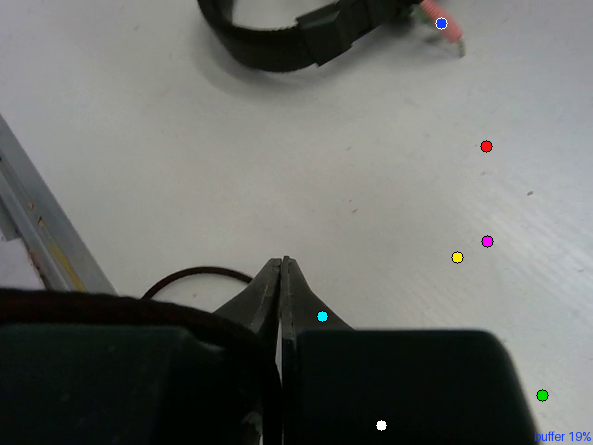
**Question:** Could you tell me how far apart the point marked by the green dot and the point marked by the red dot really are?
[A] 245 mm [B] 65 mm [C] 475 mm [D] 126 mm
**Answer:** [D] 126 mm

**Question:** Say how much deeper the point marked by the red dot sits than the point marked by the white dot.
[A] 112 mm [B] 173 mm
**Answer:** [B] 173 mm

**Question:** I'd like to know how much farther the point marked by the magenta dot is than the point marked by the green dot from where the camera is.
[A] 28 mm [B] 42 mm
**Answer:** [A] 28 mm

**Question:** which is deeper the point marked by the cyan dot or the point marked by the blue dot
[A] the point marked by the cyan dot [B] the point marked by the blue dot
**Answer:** [B] the point marked by the blue dot

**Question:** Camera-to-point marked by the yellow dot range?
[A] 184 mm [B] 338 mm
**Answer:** [A] 184 mm

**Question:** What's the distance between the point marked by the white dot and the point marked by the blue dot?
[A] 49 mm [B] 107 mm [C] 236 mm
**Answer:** [C] 236 mm

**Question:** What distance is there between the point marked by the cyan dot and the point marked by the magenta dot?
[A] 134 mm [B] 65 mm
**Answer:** [A] 134 mm

